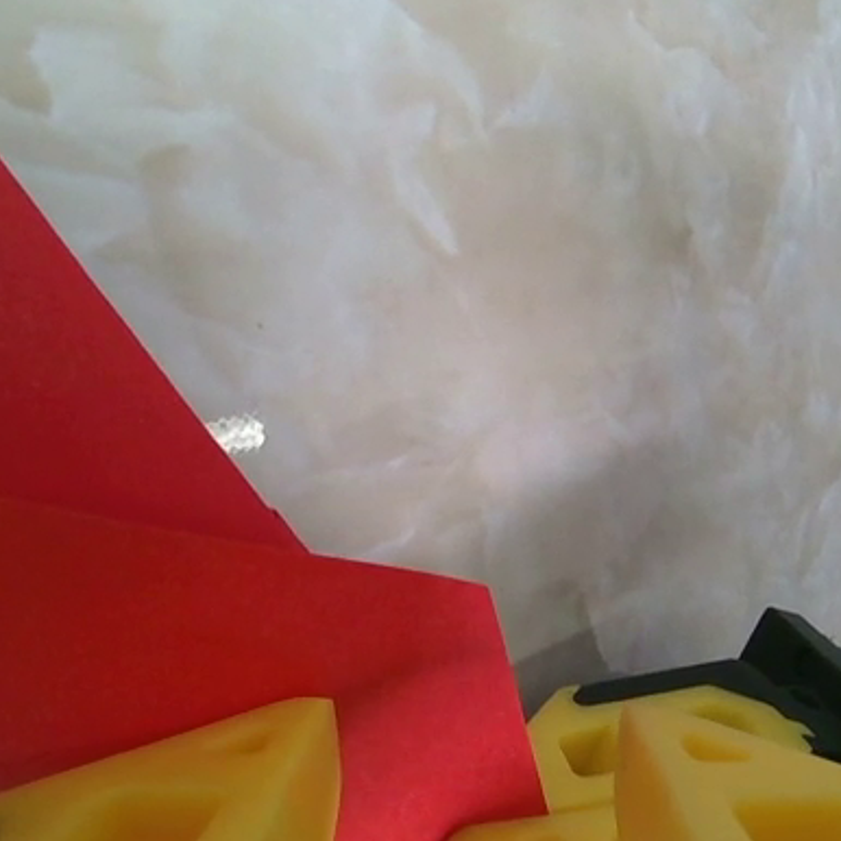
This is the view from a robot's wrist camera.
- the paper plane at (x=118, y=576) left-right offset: 0.037 metres left
